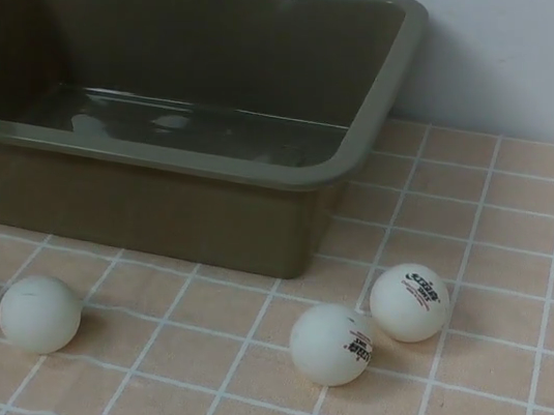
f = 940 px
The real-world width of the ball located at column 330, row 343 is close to 4 cm.
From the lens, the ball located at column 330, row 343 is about 44 cm away.
